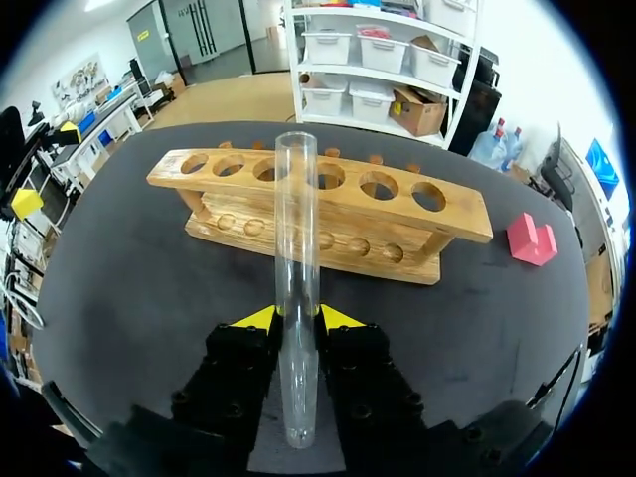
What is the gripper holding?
A clear test tube
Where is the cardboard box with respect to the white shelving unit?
The cardboard box is on a lower shelf of the white shelving unit, next to a white bin.
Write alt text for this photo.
A wrist camera looks across a dark round table in a bright workspace, with shelves of storage bins in the background.
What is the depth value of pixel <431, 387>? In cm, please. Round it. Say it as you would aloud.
Eleven centimetres.
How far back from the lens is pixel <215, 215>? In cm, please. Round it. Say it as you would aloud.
Nineteen centimetres.
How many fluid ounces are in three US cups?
24 fluid ounces
